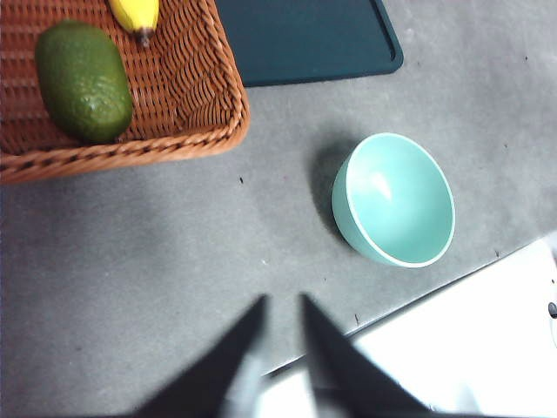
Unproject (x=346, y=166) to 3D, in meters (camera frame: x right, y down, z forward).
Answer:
(0.050, -0.035, 0.319)

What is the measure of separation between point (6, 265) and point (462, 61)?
0.56 metres

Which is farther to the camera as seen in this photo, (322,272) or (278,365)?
(322,272)

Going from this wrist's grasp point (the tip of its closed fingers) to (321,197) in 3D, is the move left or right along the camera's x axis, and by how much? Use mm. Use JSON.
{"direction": "right", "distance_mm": 33}

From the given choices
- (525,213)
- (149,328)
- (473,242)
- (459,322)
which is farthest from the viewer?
(525,213)

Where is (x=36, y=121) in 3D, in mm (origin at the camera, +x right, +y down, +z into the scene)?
(-168, -60, 270)

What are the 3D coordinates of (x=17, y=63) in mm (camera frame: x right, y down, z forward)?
(-184, -101, 272)

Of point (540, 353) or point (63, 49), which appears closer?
point (63, 49)

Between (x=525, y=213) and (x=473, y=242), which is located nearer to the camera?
(x=473, y=242)

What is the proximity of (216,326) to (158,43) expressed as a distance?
0.23m

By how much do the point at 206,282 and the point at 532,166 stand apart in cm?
49.0

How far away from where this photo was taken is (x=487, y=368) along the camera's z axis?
1.336 feet

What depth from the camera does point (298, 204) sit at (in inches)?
13.96

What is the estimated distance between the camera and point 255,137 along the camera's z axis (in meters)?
0.35

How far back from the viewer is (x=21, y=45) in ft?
0.91

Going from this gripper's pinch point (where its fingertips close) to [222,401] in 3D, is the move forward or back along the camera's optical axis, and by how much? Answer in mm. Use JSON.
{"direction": "back", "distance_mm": 54}

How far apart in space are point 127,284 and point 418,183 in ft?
0.90

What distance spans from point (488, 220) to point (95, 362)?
1.421 ft

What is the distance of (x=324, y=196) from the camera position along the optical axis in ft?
1.22

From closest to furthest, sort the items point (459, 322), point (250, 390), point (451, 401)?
1. point (250, 390)
2. point (451, 401)
3. point (459, 322)

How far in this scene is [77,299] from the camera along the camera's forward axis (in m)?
0.26

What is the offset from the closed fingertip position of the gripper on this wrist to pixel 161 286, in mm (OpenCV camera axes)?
(-89, 25, 159)

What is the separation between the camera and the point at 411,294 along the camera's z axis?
1.275 feet

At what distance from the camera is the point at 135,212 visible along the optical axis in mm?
287

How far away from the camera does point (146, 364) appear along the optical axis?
0.869 ft

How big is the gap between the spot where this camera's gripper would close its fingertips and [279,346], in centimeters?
20.3

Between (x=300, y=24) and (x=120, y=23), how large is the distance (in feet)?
0.63
